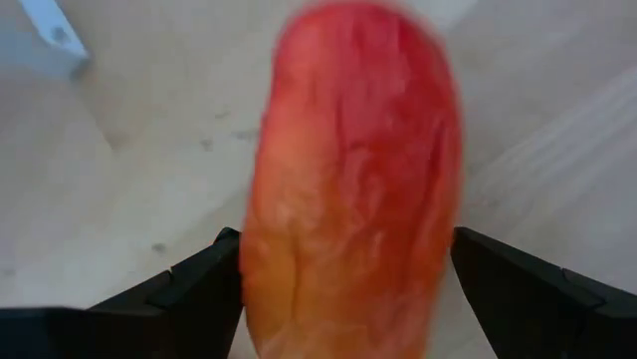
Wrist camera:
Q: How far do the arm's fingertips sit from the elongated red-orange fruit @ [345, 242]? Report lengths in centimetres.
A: 4.1 cm.
